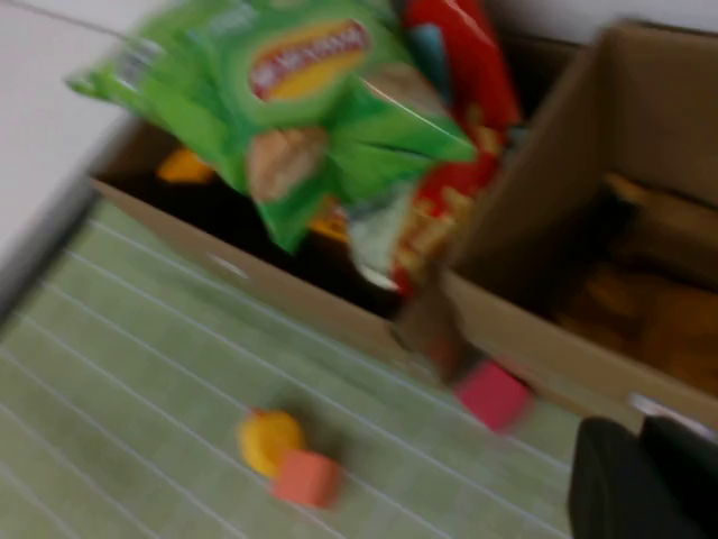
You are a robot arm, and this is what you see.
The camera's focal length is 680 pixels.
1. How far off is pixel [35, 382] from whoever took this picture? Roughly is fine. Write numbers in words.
sixty-seven centimetres
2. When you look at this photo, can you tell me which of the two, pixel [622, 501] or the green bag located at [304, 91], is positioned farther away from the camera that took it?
the green bag located at [304, 91]
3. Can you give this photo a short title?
Snack bags and small blocks
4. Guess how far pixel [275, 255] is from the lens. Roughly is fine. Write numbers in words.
sixty-two centimetres
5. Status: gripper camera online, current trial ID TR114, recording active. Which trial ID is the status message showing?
TR114
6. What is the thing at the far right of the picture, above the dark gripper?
It is an open brown cardboard box with something orange-brown inside.
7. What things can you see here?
There are green and red snack bags, two cardboard boxes, a yellow object and a couple of pinkish blocks on a green striped surface.
